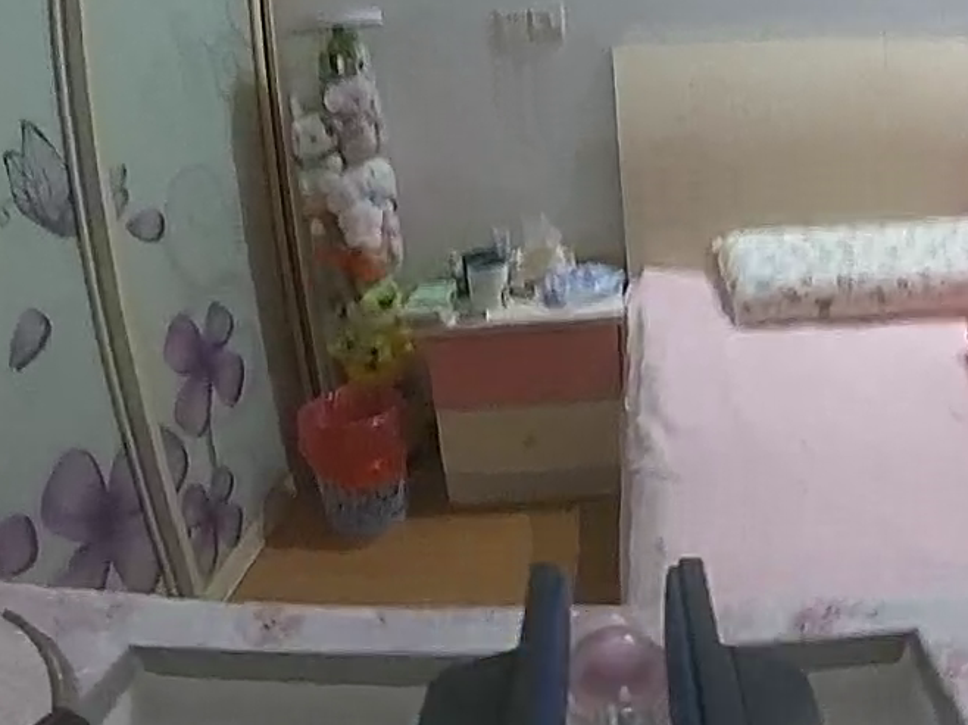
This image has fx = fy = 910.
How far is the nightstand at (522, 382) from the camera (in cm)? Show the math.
Actual size ≈ 46.8 cm
Edge pixels: (518, 303), (530, 501)
Size in pixels = √((530 - 518)² + (501 - 303)²) = 198 px
Depth = focal length · actual size / size in pixels = 910 · 46.8 / 198 = 215.1 cm
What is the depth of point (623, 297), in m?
2.035
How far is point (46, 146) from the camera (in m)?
1.268
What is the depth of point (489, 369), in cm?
201.8
